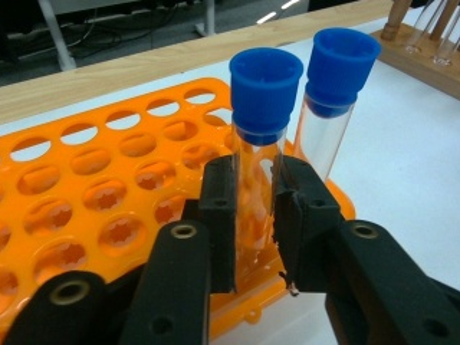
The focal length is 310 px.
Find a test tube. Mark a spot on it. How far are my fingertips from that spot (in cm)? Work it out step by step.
Where the fingertips would meet: at (252, 193), depth: about 11.4 cm
Test tube: at (345, 48), depth: about 7.8 cm
Ahead = object depth - fingertip depth = 7.8 - 11.4 = -3.6 cm
Right of the fingertips: about 2.0 cm
Down from the fingertips: about -3.9 cm
Distance = sqrt(ahead^2 + right^2 + down^2) = sqrt((-3.6)^2 + 2.0^2 + (-3.9)^2) = 5.7 cm
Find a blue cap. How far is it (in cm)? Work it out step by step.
Position in the image: (266, 68)
Edge pixels: (266, 48), (266, 144)
Size in pixels = 144 - 48 = 96 px
Actual size: about 1.9 cm
Distance from the camera = focal length * actual size / size in pixels = 310 * 1.9 / 96 = 6.1 cm
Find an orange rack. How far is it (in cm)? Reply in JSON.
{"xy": [51, 200], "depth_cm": 12.7}
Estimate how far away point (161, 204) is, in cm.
12.7
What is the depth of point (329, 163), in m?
0.090
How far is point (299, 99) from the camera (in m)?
0.260
